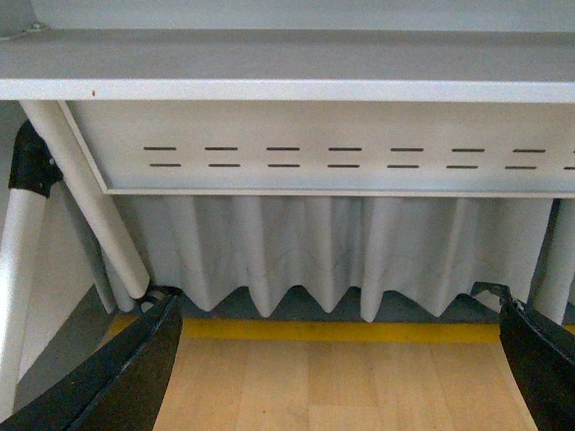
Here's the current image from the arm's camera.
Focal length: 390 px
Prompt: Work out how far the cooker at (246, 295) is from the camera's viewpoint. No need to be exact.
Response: Not found

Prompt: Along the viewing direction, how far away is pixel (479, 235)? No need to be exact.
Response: 73 cm

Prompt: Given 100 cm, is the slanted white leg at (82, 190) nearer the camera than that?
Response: Yes

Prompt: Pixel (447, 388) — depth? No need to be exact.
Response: 70 cm

